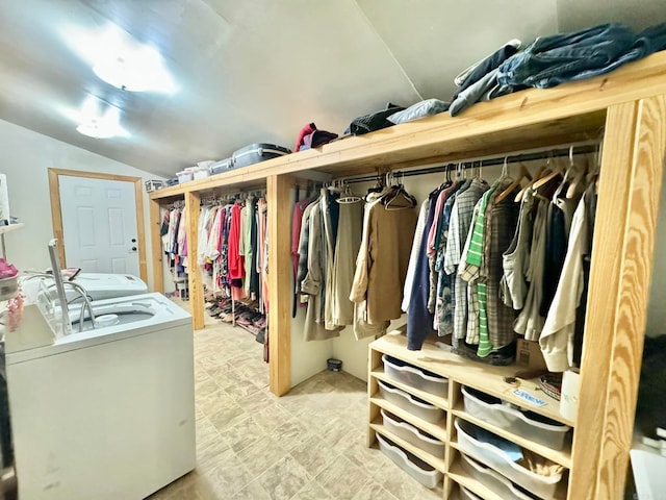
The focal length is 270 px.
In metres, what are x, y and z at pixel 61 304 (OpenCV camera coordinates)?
(-1.18, 0.24, 1.20)

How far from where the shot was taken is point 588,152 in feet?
3.67

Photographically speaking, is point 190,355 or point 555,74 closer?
point 555,74

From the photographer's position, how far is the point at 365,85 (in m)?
1.42

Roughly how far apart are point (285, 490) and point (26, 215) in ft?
14.1

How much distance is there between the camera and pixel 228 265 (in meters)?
2.63

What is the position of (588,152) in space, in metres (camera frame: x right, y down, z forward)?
(1.04, -0.40, 1.12)

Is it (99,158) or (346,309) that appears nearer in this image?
(346,309)

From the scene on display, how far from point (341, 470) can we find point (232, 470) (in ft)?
1.91

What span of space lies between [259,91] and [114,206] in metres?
3.54

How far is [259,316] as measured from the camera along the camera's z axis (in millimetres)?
3346

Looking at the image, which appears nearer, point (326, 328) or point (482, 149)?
point (482, 149)

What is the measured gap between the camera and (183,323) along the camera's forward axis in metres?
1.35

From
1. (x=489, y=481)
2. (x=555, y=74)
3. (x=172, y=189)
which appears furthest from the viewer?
(x=172, y=189)

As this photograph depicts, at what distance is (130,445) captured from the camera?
4.04ft

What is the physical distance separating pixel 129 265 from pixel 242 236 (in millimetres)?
2771

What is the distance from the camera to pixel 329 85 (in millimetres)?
1483

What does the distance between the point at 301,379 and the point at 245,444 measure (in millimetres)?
674

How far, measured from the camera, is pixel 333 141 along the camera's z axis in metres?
1.53

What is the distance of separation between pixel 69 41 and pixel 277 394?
8.44 feet

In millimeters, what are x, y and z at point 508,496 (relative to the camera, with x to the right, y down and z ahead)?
(721, 1012, 1131)

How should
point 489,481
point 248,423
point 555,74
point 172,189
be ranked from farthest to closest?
point 172,189 → point 248,423 → point 489,481 → point 555,74

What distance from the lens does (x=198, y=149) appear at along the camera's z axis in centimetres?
279
